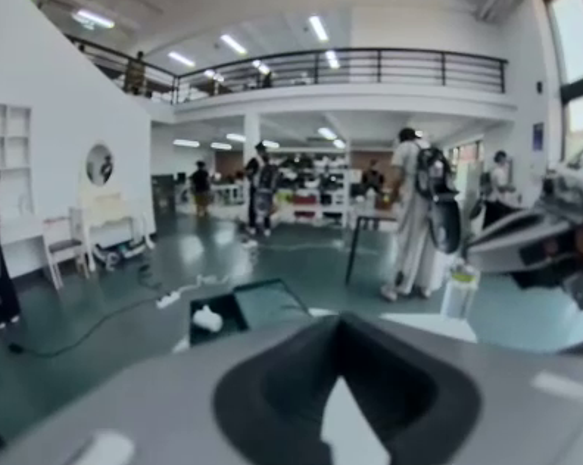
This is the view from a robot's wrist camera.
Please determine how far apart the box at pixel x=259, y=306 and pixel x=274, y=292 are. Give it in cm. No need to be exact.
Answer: about 8 centimetres
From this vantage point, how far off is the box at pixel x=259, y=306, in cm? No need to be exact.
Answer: about 53 centimetres
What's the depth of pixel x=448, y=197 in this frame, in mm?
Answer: about 1367 millimetres
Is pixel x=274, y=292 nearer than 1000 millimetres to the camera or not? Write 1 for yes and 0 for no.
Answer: 1
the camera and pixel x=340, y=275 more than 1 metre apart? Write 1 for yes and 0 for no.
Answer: 1
